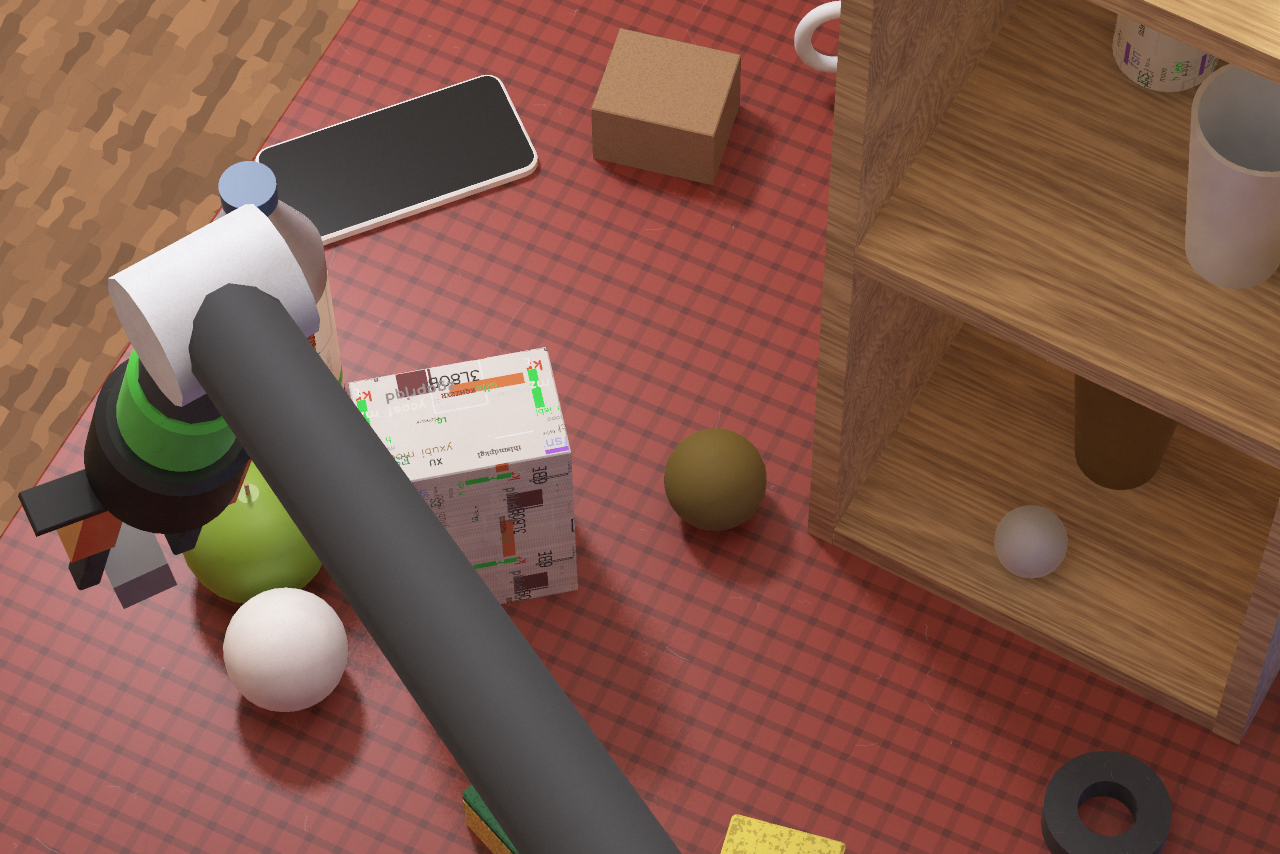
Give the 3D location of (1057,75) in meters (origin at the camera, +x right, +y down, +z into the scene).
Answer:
(0.209, -0.176, 1.809)

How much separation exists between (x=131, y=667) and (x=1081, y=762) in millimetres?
516

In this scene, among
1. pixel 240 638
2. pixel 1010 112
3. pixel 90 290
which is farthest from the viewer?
pixel 90 290

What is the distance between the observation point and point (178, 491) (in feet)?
5.099

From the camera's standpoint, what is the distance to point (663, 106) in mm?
2099

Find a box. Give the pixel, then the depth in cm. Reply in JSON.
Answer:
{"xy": [666, 106], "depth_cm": 209.9}

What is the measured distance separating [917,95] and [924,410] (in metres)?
0.338

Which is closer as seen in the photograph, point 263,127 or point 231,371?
point 231,371

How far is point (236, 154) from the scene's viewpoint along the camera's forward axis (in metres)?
3.112

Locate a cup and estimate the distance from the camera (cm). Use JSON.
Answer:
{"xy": [1228, 191], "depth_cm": 166.5}

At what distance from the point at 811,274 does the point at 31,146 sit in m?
1.205

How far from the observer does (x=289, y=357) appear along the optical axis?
4.584 feet

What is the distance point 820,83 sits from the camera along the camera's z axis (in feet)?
7.115

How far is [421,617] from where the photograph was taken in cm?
128.5

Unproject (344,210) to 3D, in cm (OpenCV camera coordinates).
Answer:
(-17.3, -12.7, 211.5)

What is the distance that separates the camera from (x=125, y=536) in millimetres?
1699

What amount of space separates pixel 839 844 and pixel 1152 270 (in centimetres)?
35.3

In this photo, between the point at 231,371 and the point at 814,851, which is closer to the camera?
the point at 231,371

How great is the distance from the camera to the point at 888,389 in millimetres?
1960
